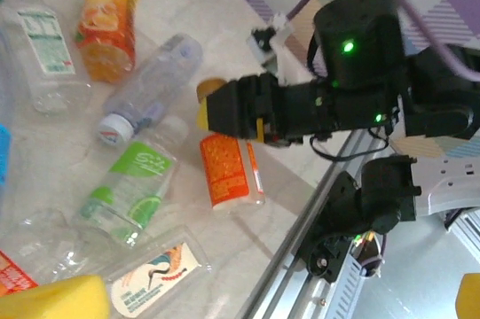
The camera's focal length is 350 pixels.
> If the brown cap at (206, 85) tows the white cap at (115, 129) behind it, which way is the pair heading in the image, left or right?
Right.
> Suppose the brown cap at (206, 85) stays put and the white cap at (115, 129) gets nudged away from it. Seen from the camera, does the white cap at (115, 129) slide left or right?
Left.
